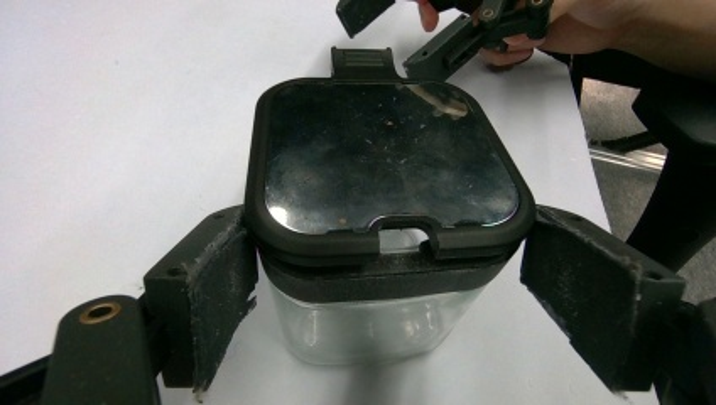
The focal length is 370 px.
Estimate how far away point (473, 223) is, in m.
0.092
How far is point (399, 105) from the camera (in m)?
0.100
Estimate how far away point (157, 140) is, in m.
0.229
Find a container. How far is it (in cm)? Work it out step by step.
Location: (390, 203)
Endpoints: (256, 241), (509, 157)
Span in the image = √((509 − 256)² + (241 − 157)²) = 267 px
Actual span ≈ 6.4 cm
Depth = focal length × actual span / span in the image = 370 × 6.4 / 267 = 8.9 cm
